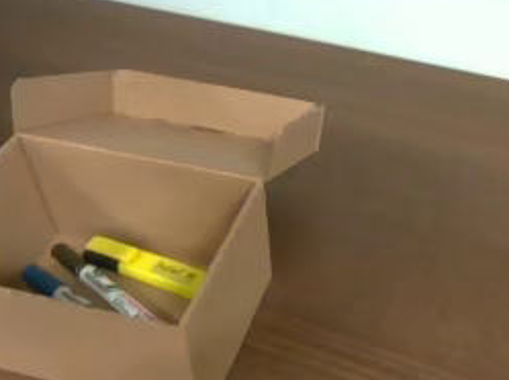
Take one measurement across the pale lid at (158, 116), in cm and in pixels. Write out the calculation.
Physical size ≈ 23.1 cm
Endpoints: (14, 90), (317, 146)
Apparent size = √((317 - 14)² + (146 - 90)²) = 308 px
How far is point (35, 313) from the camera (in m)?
0.390
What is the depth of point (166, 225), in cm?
50.6
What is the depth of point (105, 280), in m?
0.501
